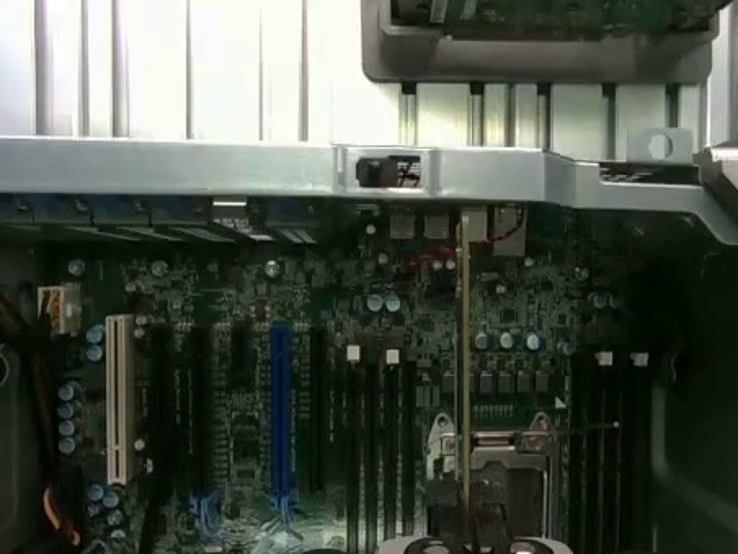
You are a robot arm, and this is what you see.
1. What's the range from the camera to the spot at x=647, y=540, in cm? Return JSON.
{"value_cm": 34.9}
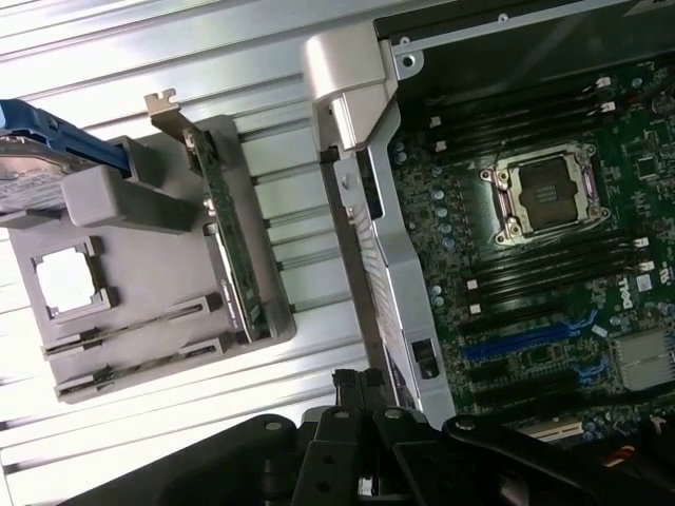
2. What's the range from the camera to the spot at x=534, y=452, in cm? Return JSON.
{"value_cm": 8.8}
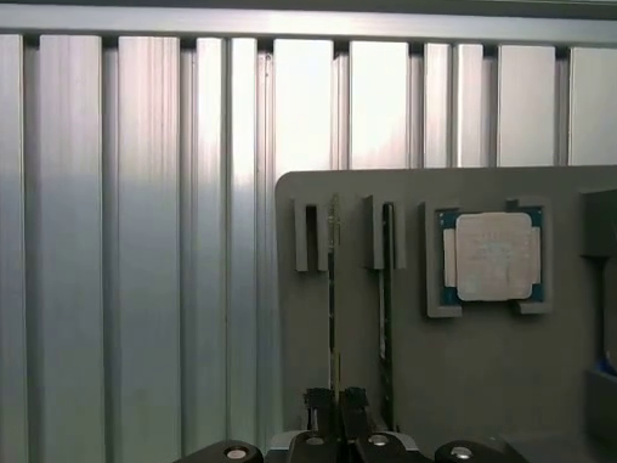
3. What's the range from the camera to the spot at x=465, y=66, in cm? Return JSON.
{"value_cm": 25.7}
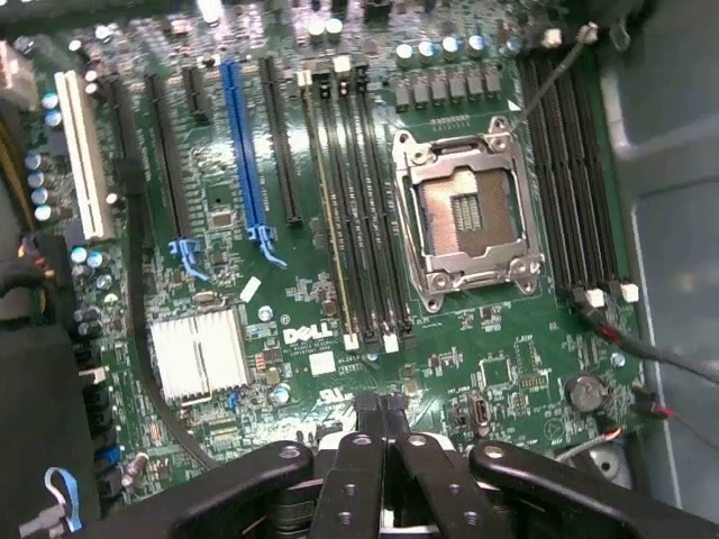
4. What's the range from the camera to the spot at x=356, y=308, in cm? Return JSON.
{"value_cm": 24.5}
